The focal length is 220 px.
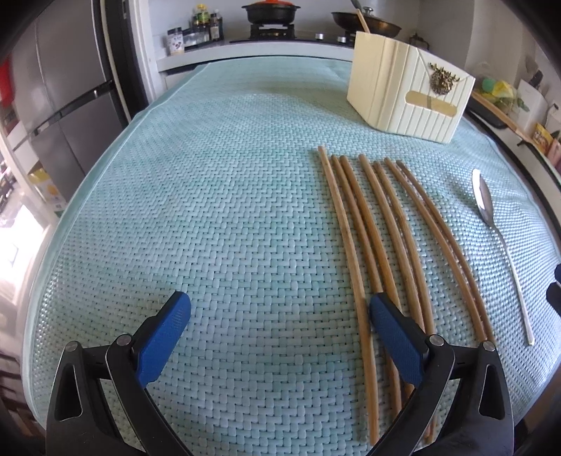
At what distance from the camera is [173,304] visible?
3.68 inches

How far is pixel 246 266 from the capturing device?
129mm

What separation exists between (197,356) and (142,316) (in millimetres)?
45

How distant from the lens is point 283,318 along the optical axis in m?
0.11

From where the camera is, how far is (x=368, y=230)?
143 millimetres

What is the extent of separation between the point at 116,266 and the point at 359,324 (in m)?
0.17

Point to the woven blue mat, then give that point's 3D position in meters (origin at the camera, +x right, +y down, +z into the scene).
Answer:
(210, 210), at (-0.050, -0.016, 0.156)

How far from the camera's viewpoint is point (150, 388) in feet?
0.27

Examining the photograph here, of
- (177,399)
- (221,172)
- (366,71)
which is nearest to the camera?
(177,399)

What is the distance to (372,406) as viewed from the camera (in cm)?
7.7

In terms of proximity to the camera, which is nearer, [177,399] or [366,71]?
[177,399]

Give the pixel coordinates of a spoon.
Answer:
(484, 201)

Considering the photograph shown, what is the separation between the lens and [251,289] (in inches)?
4.75

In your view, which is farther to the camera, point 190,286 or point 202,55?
point 202,55

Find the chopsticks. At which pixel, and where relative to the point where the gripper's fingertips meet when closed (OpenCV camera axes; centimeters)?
(396, 234), offset (8.3, -3.3, 0.6)

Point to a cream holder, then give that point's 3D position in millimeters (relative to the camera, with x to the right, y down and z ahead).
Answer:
[403,98], at (148, -158, 189)

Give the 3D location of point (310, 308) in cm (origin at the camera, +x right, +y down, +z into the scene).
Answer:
(1.8, 4.2, 11.4)

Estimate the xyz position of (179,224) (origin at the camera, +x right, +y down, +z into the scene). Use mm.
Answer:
(-73, -6, 148)

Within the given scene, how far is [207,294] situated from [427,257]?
0.498 feet

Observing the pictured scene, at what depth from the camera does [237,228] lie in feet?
0.48

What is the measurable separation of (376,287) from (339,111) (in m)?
0.25
